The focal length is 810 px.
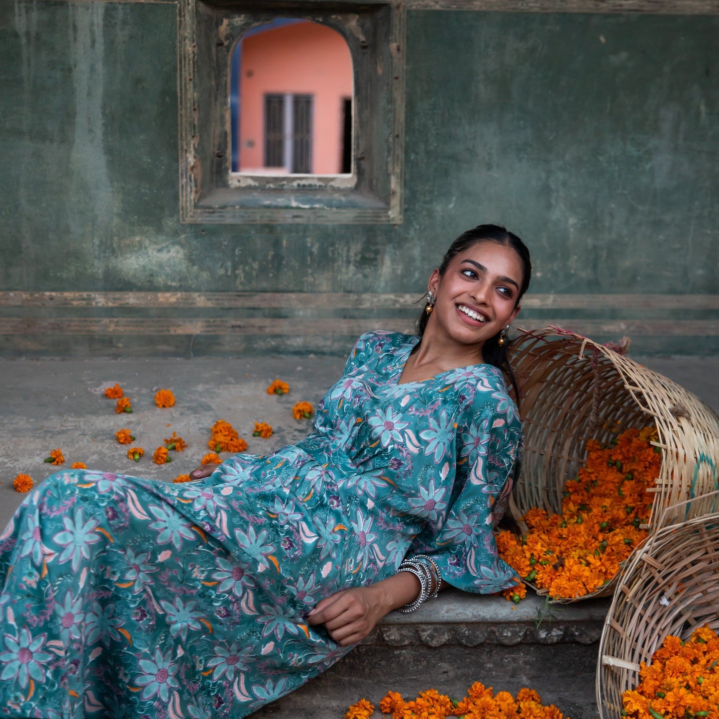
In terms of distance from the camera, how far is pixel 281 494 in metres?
2.24

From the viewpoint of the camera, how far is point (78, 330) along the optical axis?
5.34m

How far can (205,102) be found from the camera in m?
5.21

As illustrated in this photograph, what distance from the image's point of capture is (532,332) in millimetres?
2812

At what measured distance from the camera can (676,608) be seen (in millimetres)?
2285

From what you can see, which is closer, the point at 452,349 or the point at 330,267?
the point at 452,349

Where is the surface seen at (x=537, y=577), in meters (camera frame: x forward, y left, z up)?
(2.50, -0.55, -0.67)

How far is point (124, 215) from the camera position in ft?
17.2

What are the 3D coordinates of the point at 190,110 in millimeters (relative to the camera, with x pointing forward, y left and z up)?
(5109, 1064, 1569)

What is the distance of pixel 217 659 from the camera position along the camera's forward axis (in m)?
2.05

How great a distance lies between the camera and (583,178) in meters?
5.38

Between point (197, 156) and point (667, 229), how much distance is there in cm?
316

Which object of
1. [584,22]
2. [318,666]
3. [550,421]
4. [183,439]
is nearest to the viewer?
[318,666]

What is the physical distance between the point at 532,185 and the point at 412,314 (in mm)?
1162

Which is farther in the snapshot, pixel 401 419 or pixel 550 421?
pixel 550 421

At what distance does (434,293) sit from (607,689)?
4.23ft

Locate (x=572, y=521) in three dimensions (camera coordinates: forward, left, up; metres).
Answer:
(2.86, -0.75, -0.57)

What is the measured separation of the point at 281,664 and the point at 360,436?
665 mm

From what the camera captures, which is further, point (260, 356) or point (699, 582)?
point (260, 356)

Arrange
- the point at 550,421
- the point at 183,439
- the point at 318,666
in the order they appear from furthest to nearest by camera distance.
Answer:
the point at 183,439 > the point at 550,421 > the point at 318,666

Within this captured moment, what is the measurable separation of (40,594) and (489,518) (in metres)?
1.24

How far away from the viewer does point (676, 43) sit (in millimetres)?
5230

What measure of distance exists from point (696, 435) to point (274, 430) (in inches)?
88.6
